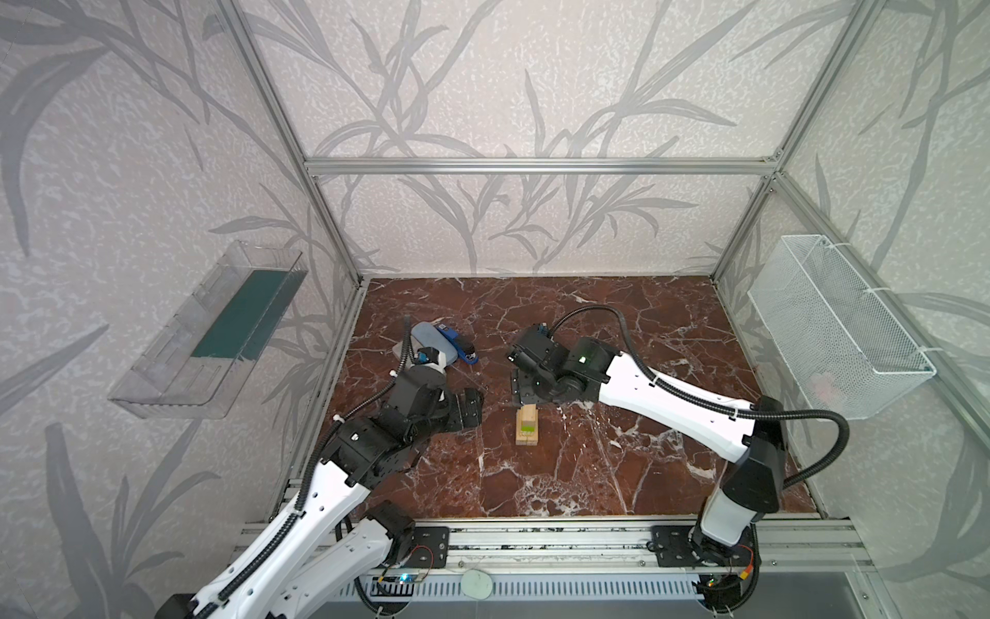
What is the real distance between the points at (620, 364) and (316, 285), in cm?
91.2
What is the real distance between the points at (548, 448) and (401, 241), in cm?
74.9
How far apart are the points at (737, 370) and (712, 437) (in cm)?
66.4
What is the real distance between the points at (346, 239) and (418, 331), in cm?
37.9
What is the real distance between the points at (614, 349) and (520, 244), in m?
0.724
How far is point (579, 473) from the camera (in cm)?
85.0
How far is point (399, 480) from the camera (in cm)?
84.1
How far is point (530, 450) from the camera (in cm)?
88.0
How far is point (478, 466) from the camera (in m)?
0.859
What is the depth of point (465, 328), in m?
1.115
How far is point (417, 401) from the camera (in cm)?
51.5
